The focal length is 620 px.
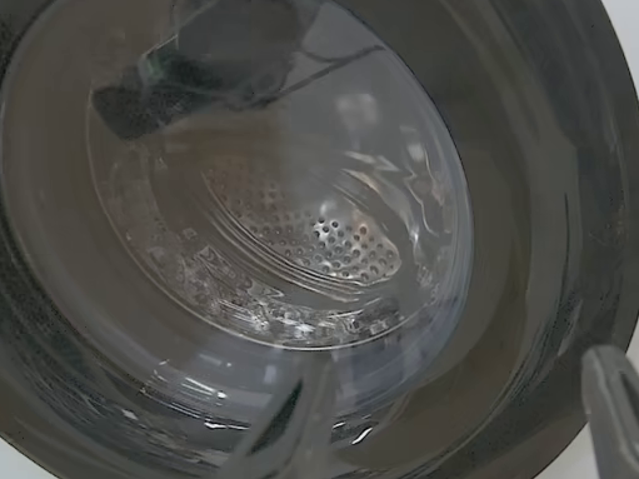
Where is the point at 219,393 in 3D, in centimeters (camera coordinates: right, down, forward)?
(-6.9, 11.1, 45.9)

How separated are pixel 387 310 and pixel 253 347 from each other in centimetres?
11.0

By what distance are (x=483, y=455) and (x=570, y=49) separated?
0.254m

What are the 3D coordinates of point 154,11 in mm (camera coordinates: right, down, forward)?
(-89, -125, 368)

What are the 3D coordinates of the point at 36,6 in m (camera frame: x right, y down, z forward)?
(-0.148, -0.124, 0.366)

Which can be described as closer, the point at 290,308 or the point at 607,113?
the point at 607,113

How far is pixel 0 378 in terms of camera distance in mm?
465

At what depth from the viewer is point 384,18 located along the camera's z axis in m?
0.290

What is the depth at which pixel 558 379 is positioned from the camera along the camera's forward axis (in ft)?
1.121

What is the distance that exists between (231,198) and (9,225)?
0.466ft

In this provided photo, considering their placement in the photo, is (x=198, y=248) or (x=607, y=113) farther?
(x=198, y=248)

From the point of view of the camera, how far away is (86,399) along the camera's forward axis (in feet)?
1.533

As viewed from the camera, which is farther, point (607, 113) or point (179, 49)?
point (179, 49)

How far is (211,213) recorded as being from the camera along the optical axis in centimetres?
45.4

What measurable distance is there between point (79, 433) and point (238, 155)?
229 mm

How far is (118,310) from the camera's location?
1.550ft

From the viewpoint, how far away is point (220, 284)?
18.44 inches

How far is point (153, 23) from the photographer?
37.5cm

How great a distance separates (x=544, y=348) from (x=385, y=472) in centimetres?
14.5

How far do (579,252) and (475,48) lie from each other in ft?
0.385

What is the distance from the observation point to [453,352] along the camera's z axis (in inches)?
13.88
